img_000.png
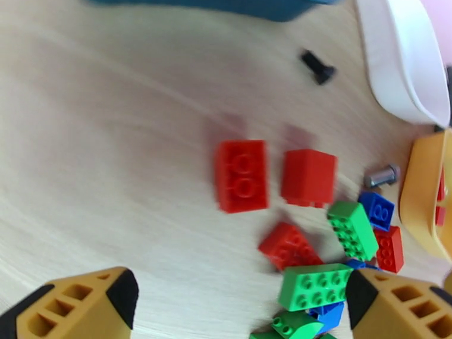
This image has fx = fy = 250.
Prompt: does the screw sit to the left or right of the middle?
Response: right

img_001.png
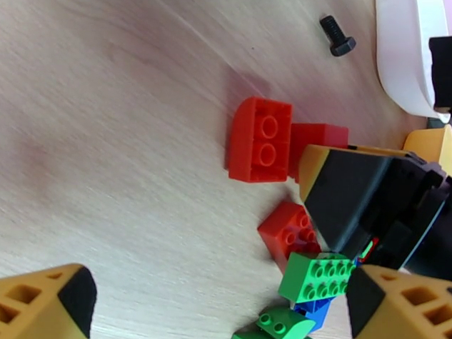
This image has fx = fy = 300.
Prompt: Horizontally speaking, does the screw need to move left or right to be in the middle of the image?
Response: left

